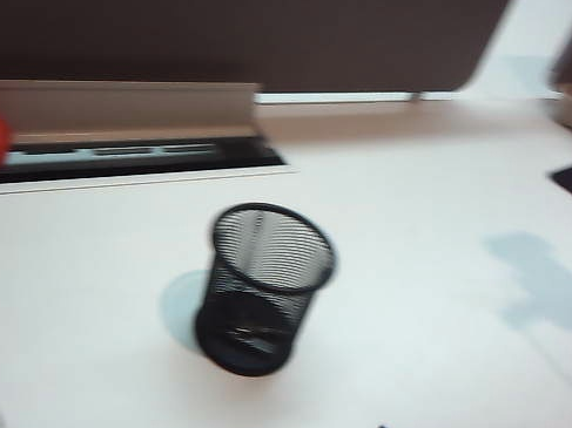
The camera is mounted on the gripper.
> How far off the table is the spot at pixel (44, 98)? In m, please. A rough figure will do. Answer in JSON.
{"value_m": 0.04}
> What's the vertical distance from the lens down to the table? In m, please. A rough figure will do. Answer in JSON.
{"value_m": 0.33}
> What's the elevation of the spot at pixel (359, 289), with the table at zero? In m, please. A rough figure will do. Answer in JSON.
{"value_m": 0.00}
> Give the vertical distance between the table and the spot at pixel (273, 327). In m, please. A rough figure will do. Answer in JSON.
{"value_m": 0.04}
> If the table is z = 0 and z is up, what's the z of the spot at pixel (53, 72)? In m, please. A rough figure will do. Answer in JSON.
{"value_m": 0.05}
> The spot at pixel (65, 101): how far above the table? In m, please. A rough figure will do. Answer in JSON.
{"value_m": 0.04}
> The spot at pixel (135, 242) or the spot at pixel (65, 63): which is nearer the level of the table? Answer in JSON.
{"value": "spot at pixel (135, 242)"}
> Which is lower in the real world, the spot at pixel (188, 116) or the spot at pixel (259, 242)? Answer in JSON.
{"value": "spot at pixel (188, 116)"}
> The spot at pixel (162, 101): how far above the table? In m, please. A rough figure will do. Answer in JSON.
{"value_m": 0.04}
